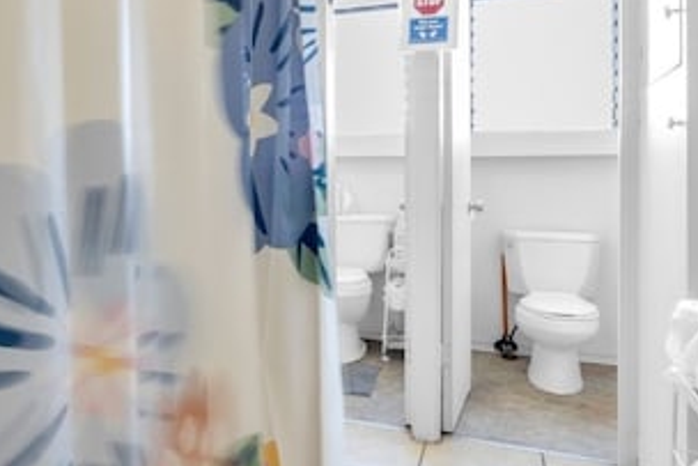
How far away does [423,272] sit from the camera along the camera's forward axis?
7.54 feet

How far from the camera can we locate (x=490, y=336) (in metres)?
3.52

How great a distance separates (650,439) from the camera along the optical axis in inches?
80.5

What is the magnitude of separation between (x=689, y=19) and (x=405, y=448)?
1543 mm

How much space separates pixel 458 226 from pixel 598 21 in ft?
5.45

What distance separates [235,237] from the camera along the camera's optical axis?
103 cm

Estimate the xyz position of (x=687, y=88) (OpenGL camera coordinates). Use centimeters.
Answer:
(78, 35, -166)

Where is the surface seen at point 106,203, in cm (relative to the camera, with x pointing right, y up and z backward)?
(-29, 4, -73)

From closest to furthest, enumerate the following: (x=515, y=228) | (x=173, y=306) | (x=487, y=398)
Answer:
(x=173, y=306) → (x=487, y=398) → (x=515, y=228)

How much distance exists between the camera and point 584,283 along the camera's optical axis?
3285mm

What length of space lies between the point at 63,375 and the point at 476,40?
3.31 meters

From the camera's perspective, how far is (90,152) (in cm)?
69

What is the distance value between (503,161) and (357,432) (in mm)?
1689

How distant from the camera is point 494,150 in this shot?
3397 millimetres

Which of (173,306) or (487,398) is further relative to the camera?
(487,398)

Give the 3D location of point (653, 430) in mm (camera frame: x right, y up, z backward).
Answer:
(821, -542, -2014)

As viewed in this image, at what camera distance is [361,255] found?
3.37 metres

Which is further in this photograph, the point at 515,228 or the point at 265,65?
the point at 515,228

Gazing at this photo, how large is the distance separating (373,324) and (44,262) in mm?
3065

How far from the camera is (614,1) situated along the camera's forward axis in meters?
3.42

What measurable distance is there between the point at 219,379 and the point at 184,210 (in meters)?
0.29

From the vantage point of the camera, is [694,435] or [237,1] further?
[694,435]

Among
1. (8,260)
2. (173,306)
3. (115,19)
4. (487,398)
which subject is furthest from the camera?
(487,398)
